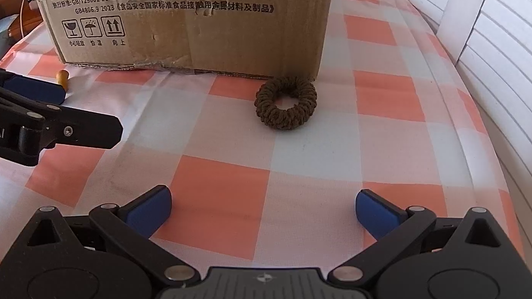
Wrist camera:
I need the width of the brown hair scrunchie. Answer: In reality, the brown hair scrunchie is 4 cm wide.
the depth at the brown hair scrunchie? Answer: The distance from the camera to the brown hair scrunchie is 18 cm.
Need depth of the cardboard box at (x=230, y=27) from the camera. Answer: By my estimate, the cardboard box at (x=230, y=27) is 18 cm from the camera.
